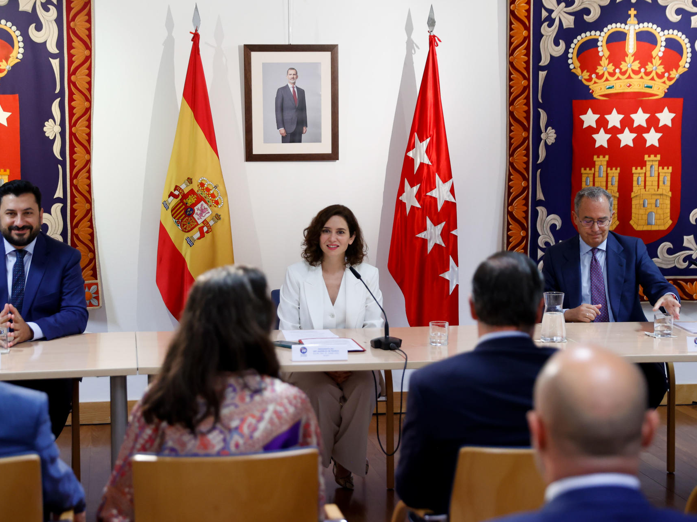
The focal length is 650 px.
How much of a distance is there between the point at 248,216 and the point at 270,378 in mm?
2814

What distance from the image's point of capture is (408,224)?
407 centimetres

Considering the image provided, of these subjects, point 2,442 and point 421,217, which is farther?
point 421,217

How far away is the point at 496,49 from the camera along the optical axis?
4.24 meters

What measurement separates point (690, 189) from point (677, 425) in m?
1.52

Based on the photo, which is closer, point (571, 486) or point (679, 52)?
point (571, 486)

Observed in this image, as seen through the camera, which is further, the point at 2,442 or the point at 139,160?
the point at 139,160

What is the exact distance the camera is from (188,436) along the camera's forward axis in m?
1.38

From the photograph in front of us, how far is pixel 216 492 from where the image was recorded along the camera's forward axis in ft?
4.26

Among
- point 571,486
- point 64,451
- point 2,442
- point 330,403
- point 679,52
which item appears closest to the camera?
point 571,486

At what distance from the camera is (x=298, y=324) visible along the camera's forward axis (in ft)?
11.2

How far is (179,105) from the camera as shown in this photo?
13.3 ft

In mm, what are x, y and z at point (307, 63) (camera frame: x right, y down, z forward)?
(-259, -1240, 4103)

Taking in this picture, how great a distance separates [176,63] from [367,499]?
280 centimetres

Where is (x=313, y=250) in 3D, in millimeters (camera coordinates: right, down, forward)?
(-188, -56, 3545)

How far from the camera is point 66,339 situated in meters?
2.84

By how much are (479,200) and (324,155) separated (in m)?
1.06

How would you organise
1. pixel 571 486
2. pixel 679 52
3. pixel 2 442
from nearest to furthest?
pixel 571 486 < pixel 2 442 < pixel 679 52

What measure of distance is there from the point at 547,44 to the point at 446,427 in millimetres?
3405

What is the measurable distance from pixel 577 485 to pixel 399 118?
3.61 m

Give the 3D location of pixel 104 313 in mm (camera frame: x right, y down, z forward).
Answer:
(-1541, 331, 4118)

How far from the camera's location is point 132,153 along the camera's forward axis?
4054 mm

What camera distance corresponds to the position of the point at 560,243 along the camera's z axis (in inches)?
143
